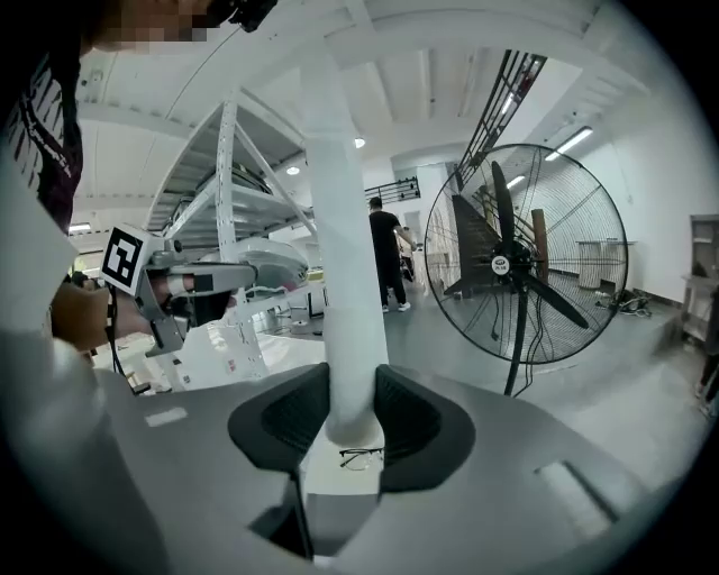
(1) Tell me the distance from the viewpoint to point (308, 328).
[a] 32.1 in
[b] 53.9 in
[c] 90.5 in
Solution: [c]
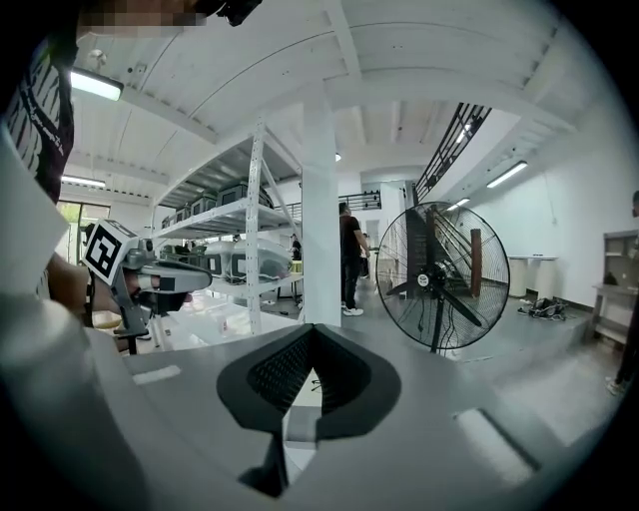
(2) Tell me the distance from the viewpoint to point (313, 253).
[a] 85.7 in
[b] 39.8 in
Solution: [b]
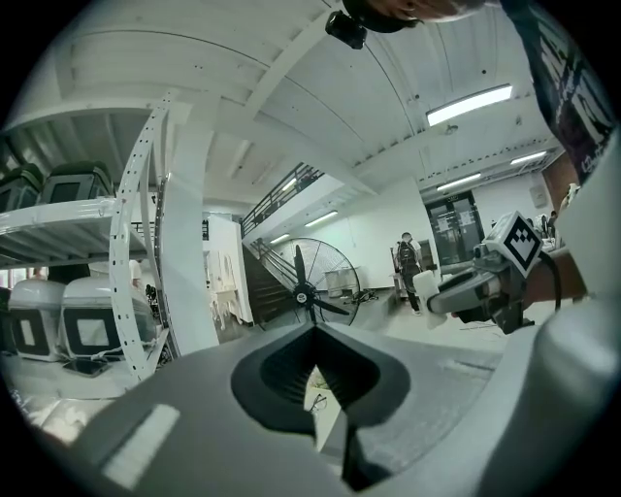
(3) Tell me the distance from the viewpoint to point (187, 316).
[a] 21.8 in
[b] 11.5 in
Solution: [a]
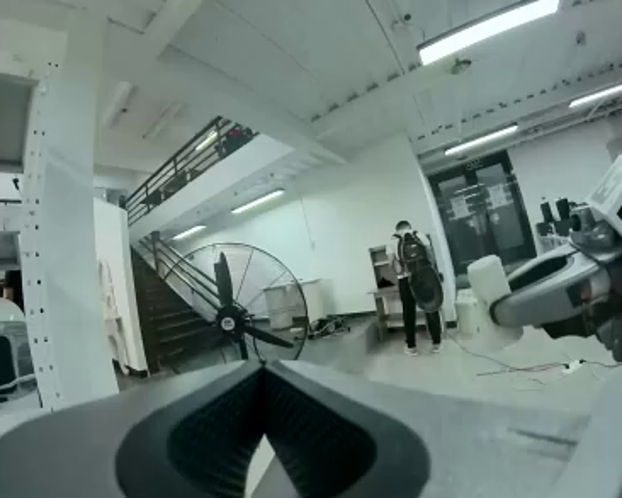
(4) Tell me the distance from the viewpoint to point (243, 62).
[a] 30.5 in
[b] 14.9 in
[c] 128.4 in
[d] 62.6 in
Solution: [d]
